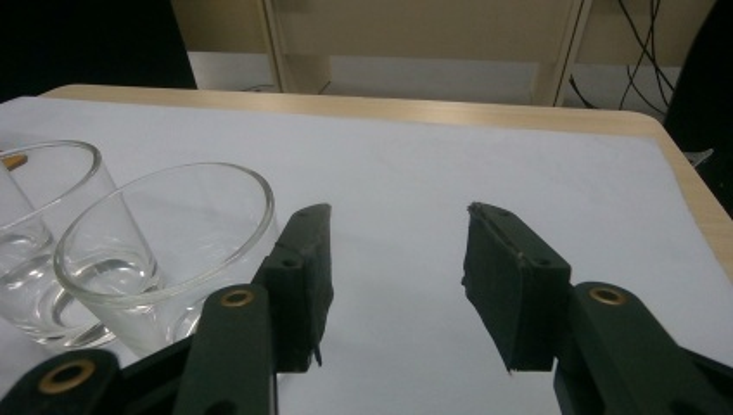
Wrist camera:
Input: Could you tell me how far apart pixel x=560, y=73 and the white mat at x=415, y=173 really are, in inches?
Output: approximately 57.1 in
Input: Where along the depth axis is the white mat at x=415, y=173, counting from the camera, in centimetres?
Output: approximately 29.6 cm
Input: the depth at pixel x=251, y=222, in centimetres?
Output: approximately 16.0 cm
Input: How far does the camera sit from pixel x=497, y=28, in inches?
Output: approximately 55.5 in
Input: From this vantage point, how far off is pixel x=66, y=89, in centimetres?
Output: approximately 56.2 cm
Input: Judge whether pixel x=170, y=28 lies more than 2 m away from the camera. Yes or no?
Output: no
